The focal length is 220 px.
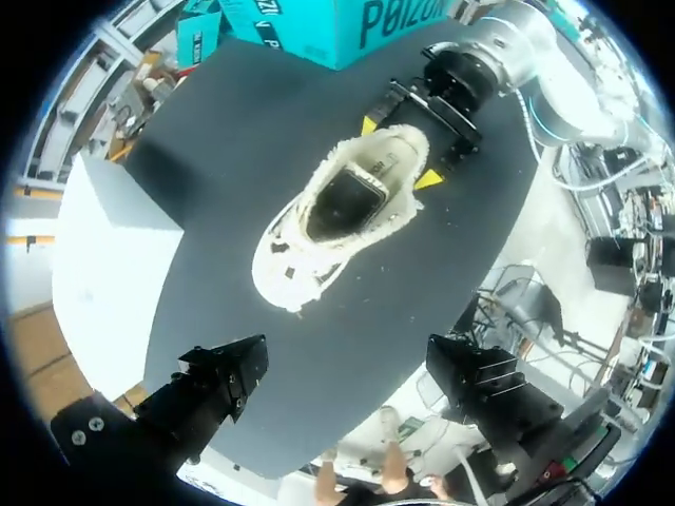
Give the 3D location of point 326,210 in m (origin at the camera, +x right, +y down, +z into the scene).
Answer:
(-0.016, -0.046, 0.201)

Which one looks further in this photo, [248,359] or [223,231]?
[223,231]

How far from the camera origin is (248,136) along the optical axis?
265mm

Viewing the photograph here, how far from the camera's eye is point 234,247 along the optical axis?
0.897 feet

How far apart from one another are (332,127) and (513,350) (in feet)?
3.35

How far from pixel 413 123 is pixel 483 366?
0.32 meters

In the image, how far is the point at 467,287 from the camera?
280mm

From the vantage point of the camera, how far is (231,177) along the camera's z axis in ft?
0.88

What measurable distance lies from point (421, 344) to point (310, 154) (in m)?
0.30

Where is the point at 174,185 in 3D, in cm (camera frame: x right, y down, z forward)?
(-27.4, -12.2, 26.6)

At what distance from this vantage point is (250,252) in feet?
0.90

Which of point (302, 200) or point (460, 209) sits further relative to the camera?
point (460, 209)

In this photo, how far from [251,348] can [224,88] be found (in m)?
0.42

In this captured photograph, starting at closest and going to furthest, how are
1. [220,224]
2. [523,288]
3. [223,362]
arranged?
[223,362], [220,224], [523,288]

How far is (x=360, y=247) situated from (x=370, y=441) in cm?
150.4

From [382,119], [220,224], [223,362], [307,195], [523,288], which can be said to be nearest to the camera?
[223,362]

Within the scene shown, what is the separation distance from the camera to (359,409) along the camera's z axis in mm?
290

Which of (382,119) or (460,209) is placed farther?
(460,209)

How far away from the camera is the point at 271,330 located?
0.28 meters

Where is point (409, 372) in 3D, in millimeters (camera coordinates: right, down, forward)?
(95, 163, 287)

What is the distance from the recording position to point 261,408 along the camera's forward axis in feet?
0.95

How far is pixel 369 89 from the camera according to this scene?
0.863 ft

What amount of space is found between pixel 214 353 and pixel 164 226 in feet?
0.89
